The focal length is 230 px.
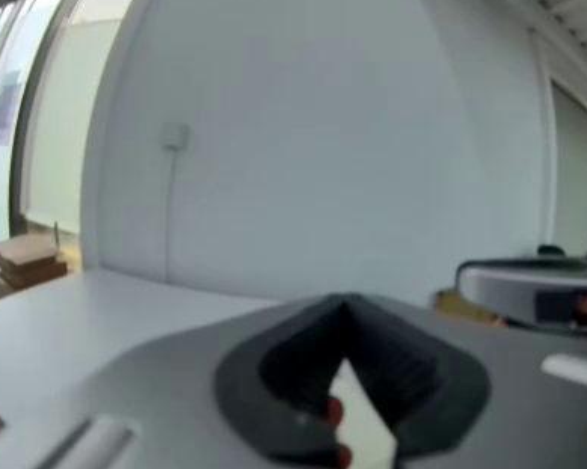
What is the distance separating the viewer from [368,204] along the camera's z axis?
0.811 metres

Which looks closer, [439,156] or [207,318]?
[207,318]

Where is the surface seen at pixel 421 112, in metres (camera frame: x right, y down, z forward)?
(0.521, -0.494, 0.743)

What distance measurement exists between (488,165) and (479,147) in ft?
0.355

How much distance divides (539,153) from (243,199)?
167.6 cm

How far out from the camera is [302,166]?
0.771m

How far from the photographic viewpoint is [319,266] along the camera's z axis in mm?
848

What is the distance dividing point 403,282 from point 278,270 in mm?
512

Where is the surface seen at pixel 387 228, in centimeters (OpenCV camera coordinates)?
(35.9, -1.5, 83.5)

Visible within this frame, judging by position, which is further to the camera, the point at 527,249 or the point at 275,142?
the point at 527,249

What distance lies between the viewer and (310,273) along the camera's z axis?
85.1 centimetres

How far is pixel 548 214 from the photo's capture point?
869mm

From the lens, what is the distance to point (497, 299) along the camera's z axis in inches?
3.97

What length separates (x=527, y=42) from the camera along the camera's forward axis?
2.166ft

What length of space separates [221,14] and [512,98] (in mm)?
1542

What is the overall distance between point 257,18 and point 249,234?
0.824 m

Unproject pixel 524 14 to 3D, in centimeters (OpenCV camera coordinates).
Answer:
(150.0, -141.3, 54.9)

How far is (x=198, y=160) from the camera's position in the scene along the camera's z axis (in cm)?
75.3

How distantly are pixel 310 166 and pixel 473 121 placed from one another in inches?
32.42

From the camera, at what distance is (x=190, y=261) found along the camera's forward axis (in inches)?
32.43
